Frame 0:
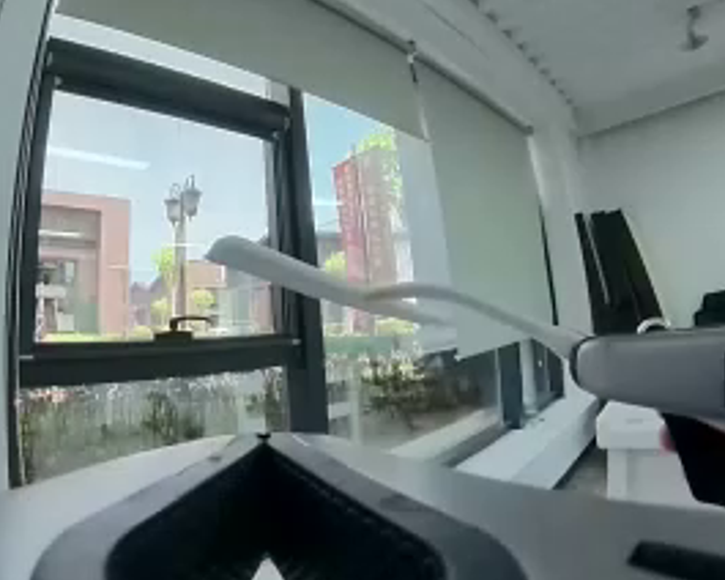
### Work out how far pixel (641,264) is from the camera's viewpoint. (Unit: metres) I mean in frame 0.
3.07

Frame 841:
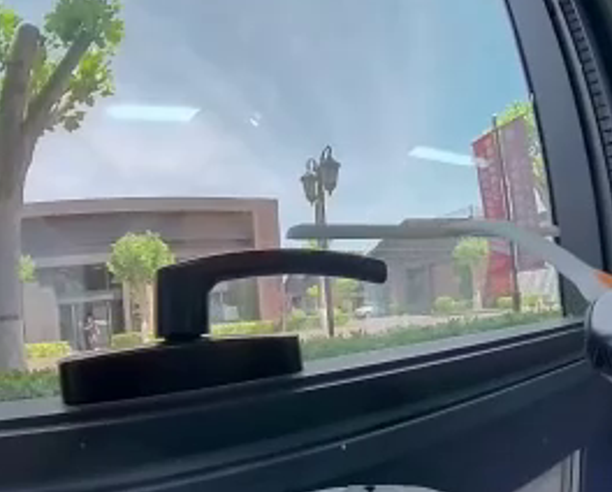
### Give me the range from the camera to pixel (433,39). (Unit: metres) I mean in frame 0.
2.12

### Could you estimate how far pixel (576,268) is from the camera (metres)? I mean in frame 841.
0.14

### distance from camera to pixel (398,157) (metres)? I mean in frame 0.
1.92

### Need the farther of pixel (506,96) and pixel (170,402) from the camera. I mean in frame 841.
pixel (506,96)

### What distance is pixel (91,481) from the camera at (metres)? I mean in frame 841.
0.11

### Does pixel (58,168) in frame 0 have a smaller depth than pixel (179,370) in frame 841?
no

